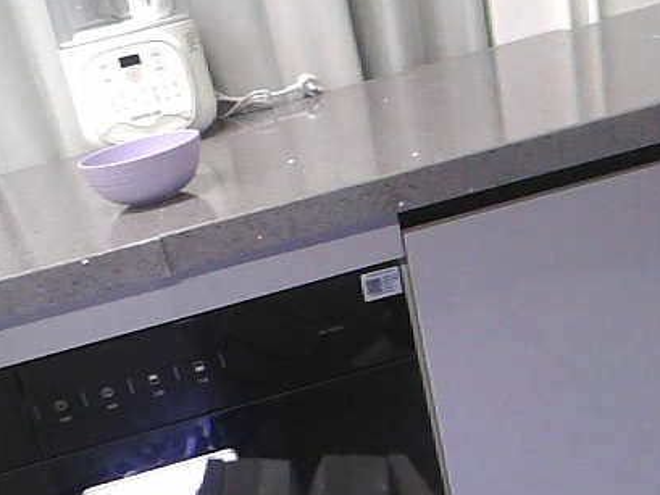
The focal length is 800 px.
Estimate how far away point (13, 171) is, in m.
1.315
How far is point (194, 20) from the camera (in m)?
1.285
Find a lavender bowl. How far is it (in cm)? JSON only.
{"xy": [146, 171], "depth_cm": 82.1}
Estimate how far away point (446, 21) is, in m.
1.357
